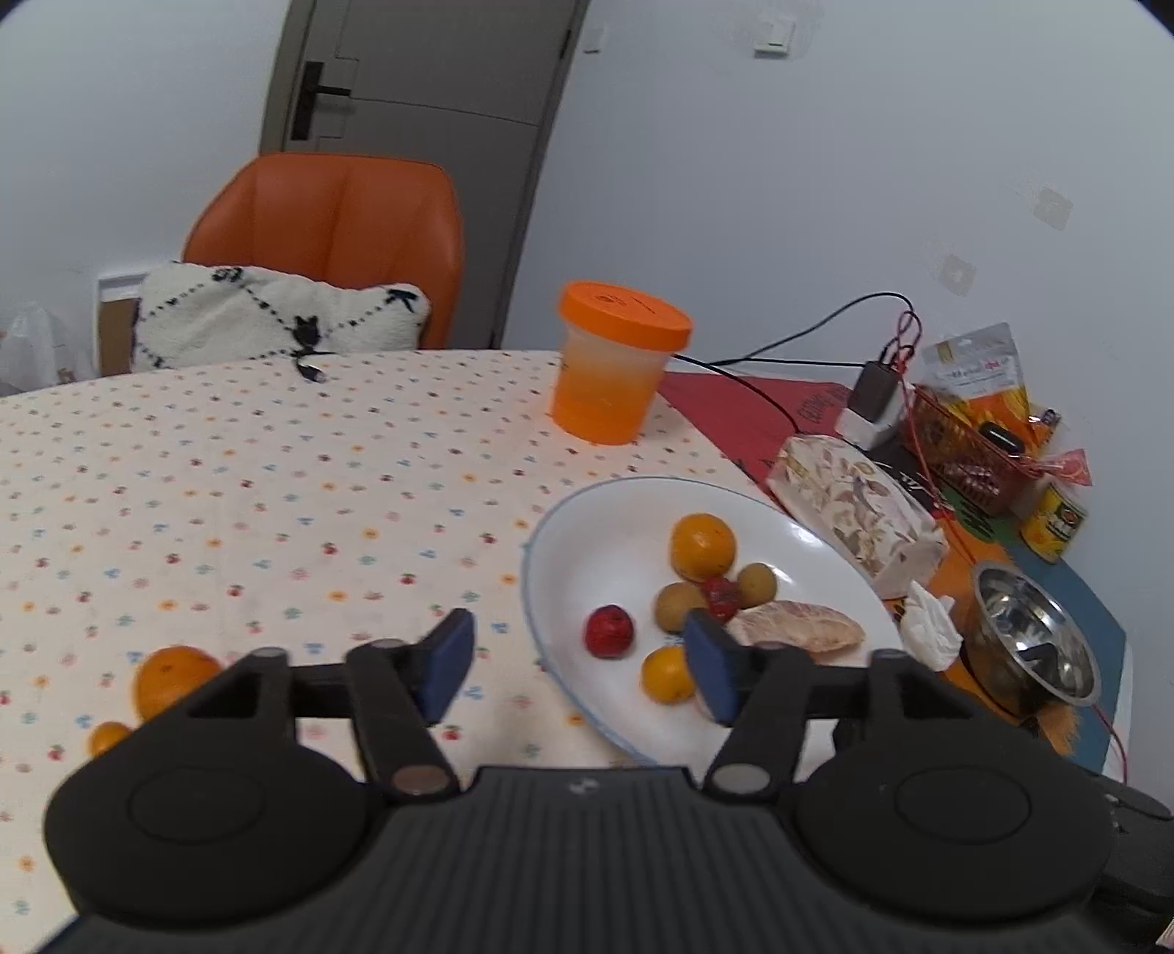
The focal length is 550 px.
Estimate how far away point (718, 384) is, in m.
0.608
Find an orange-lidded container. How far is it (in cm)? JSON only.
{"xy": [621, 332], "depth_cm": 36.7}
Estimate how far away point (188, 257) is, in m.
0.625
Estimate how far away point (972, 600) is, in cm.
30.2
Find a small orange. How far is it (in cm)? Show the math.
Location: (703, 548)
Edges: (702, 513), (702, 581)
Size in pixels = 581 - 513 = 68 px
Real size ≈ 3.8 cm
Depth = focal length × real size / size in pixels = 550 × 3.8 / 68 = 30.7 cm
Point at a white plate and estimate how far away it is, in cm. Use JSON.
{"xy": [601, 548], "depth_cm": 29.1}
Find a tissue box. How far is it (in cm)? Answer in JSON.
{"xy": [821, 478], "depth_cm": 38.3}
